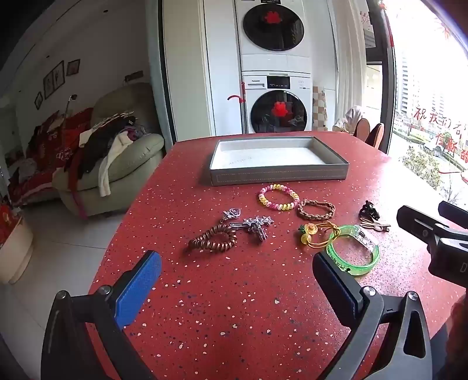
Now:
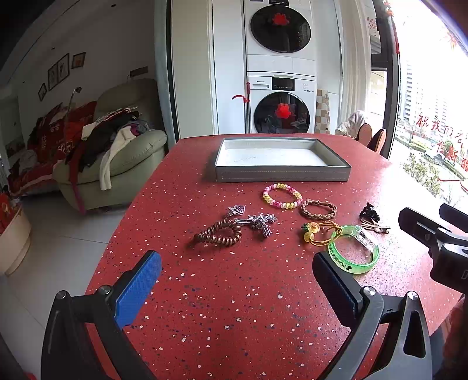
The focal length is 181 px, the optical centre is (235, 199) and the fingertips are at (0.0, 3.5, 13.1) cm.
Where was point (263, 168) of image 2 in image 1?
[259, 169]
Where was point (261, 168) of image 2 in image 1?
[257, 169]
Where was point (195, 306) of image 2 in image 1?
[191, 313]
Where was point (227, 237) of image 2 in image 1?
[222, 242]
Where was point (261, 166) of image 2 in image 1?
[257, 167]
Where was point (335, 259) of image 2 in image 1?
[333, 261]
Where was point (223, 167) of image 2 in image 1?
[218, 169]
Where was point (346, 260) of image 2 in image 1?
[345, 261]
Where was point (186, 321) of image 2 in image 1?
[183, 328]
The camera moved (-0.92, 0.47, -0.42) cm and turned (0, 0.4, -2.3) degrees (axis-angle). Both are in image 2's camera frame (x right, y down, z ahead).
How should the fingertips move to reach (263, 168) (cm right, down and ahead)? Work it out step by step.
Match in image 1: (259, 169)
Lens distortion: small
With the camera's turn undone = (259, 169) rotated by (0, -0.4, 2.3) degrees = (259, 170)
Parallax in x = 259 - 263 = -4 px, too small to triangulate
Estimated depth ≈ 33.2 cm
Right of the camera ≈ 5.2 cm
Down from the camera ≈ -5.9 cm
From the fingertips = (right, down, depth) - fingertips = (5.2, -5.9, 33.2) - (0.0, 3.5, 13.1) = (5.2, -9.4, 20.1) cm
Between the fingers? no
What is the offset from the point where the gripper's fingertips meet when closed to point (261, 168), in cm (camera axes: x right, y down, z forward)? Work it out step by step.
Match in image 1: (257, 169)
Lens distortion: small
With the camera's turn undone = (257, 169) rotated by (0, -0.4, 2.3) degrees = (257, 170)
Parallax in x = 257 - 261 = -4 px, too small to triangulate
Estimated depth ≈ 33.2 cm
Right of the camera ≈ 4.9 cm
Down from the camera ≈ -5.9 cm
From the fingertips = (right, down, depth) - fingertips = (4.9, -5.9, 33.2) - (0.0, 3.5, 13.1) = (4.9, -9.4, 20.1) cm
Between the fingers? no
